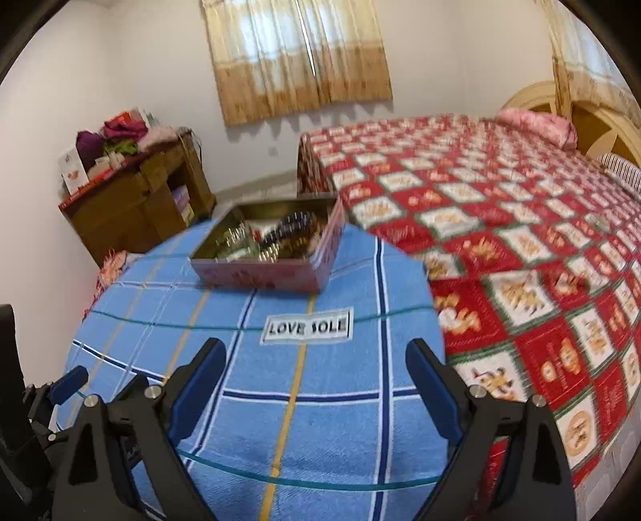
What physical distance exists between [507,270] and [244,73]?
7.181 feet

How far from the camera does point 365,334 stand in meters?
0.220

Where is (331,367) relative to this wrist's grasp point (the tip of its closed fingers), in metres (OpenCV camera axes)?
(0.015, 0.048, 0.080)

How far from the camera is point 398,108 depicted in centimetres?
185.0

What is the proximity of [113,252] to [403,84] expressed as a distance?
262.1 cm

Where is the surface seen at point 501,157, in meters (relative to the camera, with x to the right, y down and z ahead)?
(0.656, -0.404, 0.594)

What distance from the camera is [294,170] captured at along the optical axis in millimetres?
2172

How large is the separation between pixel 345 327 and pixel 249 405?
0.391 ft

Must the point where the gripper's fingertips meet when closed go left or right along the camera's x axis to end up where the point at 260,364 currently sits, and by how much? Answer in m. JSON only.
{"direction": "left", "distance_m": 0.053}

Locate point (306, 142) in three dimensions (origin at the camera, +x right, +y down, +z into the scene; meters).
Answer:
(-0.032, -0.623, 1.057)

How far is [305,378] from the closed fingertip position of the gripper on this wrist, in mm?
99

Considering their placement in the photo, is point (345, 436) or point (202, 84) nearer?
point (345, 436)

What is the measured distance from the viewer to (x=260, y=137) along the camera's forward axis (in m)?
1.916

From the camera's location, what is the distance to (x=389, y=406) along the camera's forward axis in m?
0.163

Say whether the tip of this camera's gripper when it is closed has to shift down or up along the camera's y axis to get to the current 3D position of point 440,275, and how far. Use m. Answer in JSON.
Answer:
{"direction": "up", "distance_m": 0.034}

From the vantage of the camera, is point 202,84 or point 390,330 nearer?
point 390,330

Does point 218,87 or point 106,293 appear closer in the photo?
point 106,293

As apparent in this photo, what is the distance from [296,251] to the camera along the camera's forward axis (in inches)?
13.34

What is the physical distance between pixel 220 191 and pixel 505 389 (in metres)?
2.452

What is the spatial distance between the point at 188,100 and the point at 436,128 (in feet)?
6.352

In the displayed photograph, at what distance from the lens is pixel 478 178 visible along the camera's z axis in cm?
46.0

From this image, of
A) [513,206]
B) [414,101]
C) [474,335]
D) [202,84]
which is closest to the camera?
[474,335]

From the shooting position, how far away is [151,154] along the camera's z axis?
100.9 cm

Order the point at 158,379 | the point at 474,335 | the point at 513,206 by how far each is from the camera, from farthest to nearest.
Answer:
1. the point at 513,206
2. the point at 158,379
3. the point at 474,335

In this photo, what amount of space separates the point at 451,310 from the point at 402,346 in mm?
86

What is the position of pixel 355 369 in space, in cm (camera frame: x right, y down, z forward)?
(3.7, 8.3, 20.0)

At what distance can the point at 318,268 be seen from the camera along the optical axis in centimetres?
26.7
